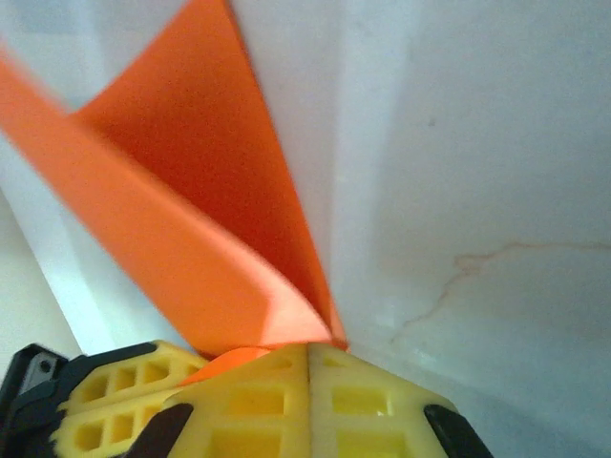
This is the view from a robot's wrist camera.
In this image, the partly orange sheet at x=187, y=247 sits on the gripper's left.
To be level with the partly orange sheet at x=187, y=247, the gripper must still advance 4.9 centimetres.
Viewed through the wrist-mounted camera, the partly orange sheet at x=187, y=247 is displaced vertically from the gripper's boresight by 0.5 centimetres up.
